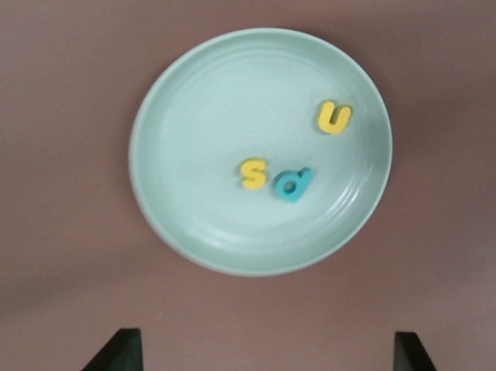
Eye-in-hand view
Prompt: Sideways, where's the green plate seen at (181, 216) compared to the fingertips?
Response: 8.4 cm to the left

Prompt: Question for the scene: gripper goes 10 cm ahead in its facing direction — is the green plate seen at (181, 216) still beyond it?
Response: Yes

